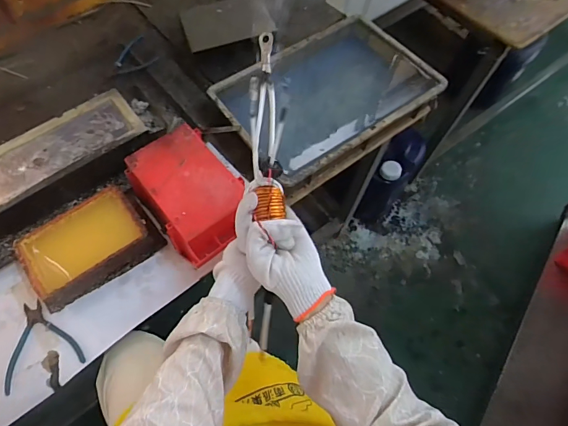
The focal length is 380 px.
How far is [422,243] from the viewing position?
5.678 ft

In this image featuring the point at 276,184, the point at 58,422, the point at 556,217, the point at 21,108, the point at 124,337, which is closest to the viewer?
the point at 276,184

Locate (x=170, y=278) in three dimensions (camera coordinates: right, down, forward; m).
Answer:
(-0.210, 0.121, 0.673)

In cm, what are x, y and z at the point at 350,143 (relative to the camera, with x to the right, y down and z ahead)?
(12.8, -13.6, 76.6)

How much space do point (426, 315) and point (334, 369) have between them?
1266 mm

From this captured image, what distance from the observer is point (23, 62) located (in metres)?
0.952

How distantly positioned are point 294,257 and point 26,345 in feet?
1.678

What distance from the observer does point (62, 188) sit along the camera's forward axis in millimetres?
681

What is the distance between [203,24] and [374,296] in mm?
1170

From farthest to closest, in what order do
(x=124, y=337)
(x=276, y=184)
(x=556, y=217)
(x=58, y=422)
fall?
1. (x=556, y=217)
2. (x=58, y=422)
3. (x=124, y=337)
4. (x=276, y=184)

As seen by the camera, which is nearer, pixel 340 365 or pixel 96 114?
pixel 340 365

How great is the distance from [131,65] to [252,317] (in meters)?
0.692

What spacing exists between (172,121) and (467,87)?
1020 millimetres

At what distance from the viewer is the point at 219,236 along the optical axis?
617 mm

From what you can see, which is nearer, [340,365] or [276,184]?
[340,365]

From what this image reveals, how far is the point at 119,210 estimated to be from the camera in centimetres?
66.7

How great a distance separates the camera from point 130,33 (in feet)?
3.102

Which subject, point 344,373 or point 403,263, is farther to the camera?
point 403,263

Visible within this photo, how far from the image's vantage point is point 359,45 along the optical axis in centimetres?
93.7

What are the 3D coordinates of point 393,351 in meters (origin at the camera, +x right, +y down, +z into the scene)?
(0.398, 0.512, 1.433)

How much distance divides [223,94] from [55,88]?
0.425 m

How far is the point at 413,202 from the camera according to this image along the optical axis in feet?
6.010

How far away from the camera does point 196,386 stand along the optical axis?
0.398 m
